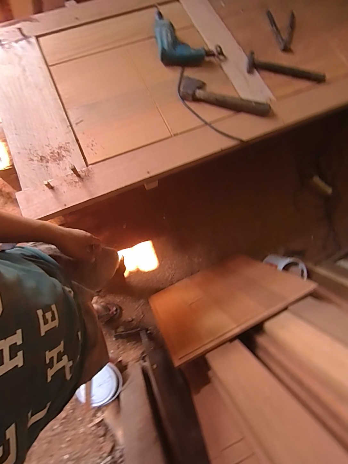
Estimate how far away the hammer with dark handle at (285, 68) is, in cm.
89.0
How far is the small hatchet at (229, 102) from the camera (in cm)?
83.9
